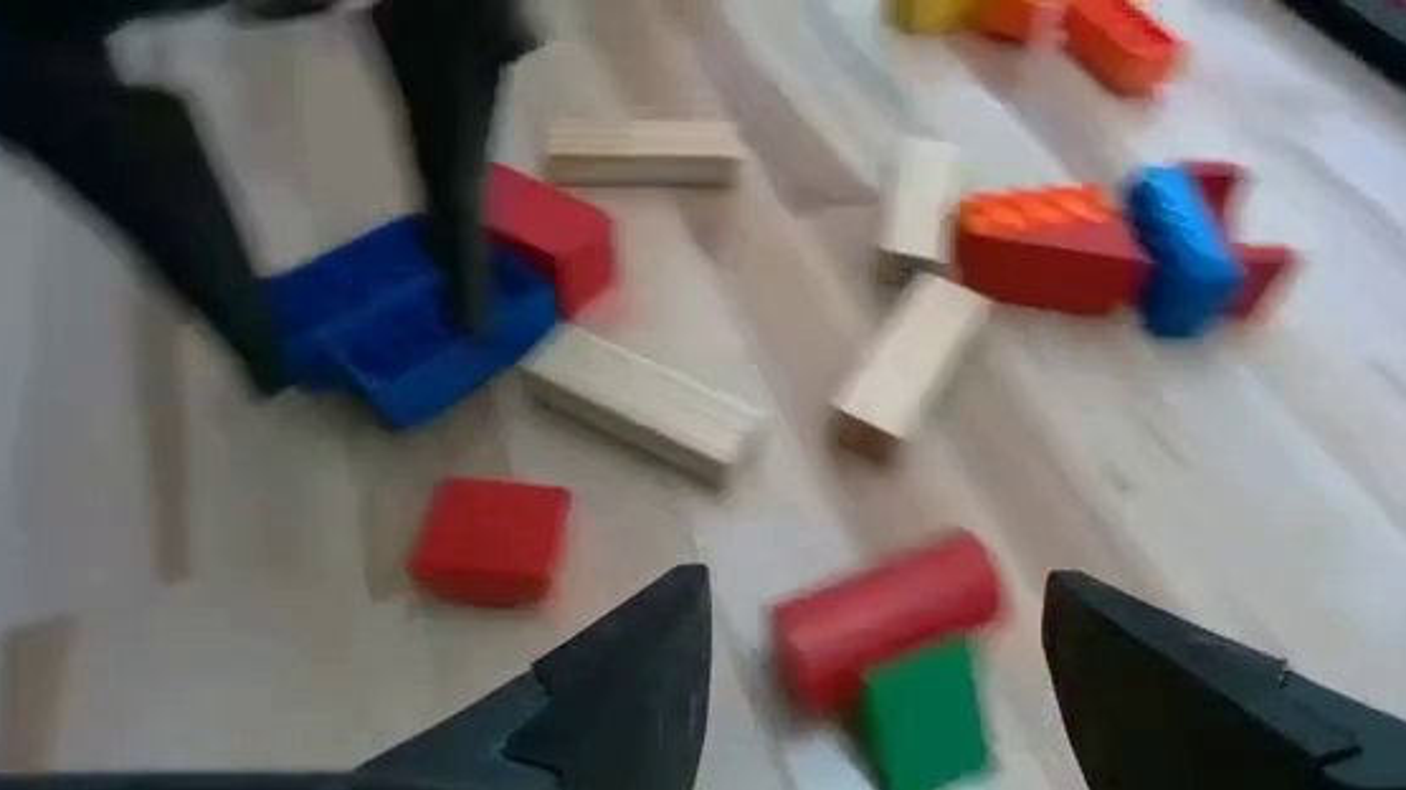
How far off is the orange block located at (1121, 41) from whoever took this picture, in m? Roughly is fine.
0.41

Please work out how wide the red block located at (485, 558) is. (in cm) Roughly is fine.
4

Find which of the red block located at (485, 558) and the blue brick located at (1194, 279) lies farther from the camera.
blue brick

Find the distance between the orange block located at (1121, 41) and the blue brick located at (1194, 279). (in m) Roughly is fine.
0.18

